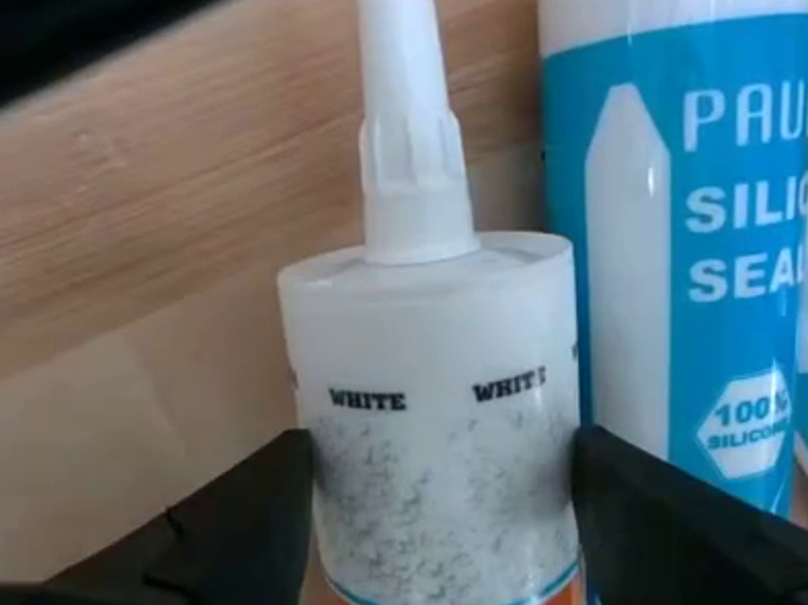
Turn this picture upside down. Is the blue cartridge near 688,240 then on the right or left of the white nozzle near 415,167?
left
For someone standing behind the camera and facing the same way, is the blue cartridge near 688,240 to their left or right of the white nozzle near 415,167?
right
